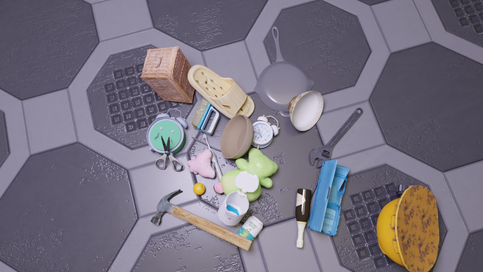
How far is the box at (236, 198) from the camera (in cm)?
104.5
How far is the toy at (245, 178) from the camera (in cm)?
112.0
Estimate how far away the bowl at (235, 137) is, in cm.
114.1
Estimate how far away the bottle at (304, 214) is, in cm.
111.6
